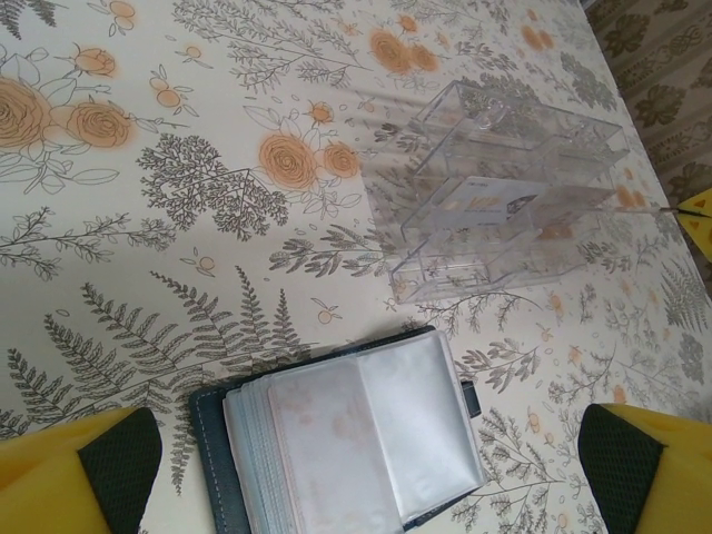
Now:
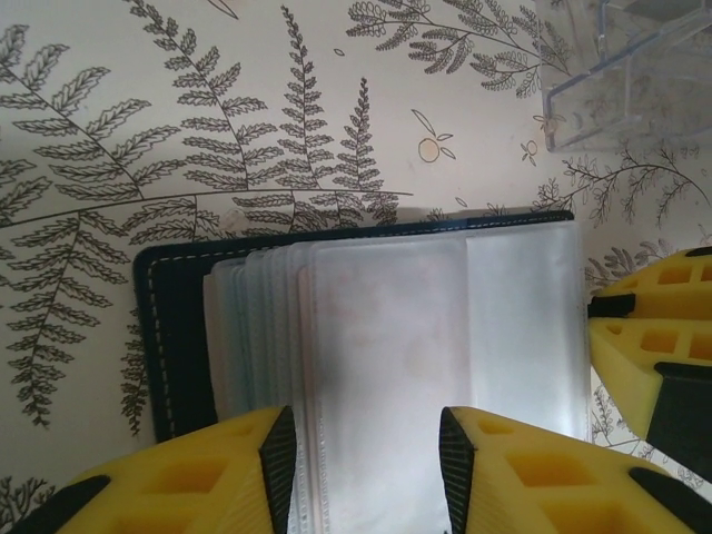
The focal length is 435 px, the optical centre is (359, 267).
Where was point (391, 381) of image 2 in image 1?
[316, 447]
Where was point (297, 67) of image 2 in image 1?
[246, 291]
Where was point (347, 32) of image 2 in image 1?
[269, 269]
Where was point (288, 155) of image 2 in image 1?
[246, 335]
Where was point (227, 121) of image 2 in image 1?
[214, 325]
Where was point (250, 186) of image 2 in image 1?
[228, 354]
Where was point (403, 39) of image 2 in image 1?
[300, 264]
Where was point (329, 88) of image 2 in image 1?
[263, 298]
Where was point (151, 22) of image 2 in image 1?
[176, 288]
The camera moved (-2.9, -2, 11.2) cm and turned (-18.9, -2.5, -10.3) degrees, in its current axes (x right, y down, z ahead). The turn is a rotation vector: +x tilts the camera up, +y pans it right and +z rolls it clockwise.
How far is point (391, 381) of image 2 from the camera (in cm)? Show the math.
Match in image 1: (316, 447)
Lens distortion: small
With the camera's turn undone = (316, 447) rotated by (18.9, 2.5, 10.3) degrees = (321, 287)
Disparity in y = 287 - 381 = -94 px
Pixels from centre = 287 - 267 = 20 px
Depth = (focal length * move down - pixels from centre * move ahead) / disparity = (435 * (-2) - 20 * 11.2) / (-94) = (-870 - 224) / (-94) = -1094 / (-94) = 11.6 cm
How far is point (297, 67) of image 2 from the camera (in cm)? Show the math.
Match in image 1: (246, 291)
Lens distortion: small
With the camera's turn undone = (246, 291) rotated by (18.9, 2.5, 10.3) degrees = (272, 126)
Disparity in y = 126 - 67 = 59 px
Pixels from centre = 126 - 267 = -141 px
Depth = (focal length * move down - pixels from centre * move ahead) / disparity = (435 * (-2) - (-141) * 11.2) / 59 = (-870 - (-1579.2)) / 59 = 709.2 / 59 = 12.0 cm
